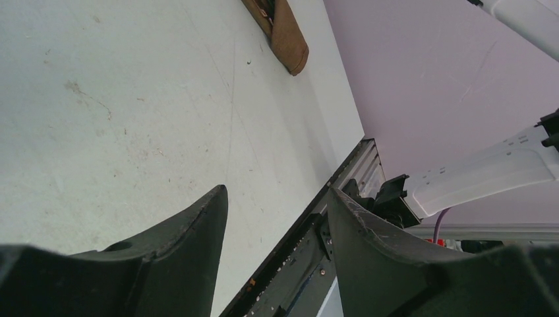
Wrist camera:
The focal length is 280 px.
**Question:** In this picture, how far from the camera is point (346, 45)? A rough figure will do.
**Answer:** That's 73 cm.

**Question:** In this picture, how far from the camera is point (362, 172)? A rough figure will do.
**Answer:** That's 70 cm.

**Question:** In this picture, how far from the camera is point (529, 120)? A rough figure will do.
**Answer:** That's 61 cm.

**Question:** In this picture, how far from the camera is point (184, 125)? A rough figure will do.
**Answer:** That's 31 cm.

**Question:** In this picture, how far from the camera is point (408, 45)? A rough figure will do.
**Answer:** That's 66 cm.

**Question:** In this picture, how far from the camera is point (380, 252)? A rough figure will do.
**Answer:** That's 7 cm.

